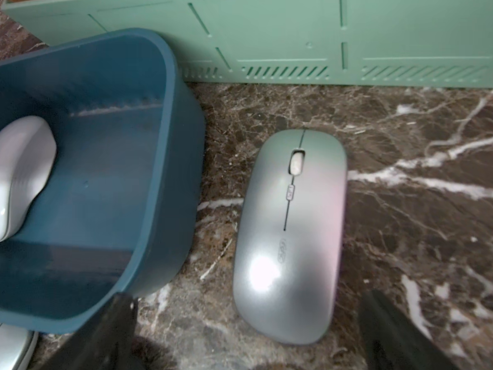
Measure the width of the silver-grey mouse near [294, 206] from the image.
0.055 meters
The silver-grey mouse near [294, 206] is how far from the camera?
0.152 meters
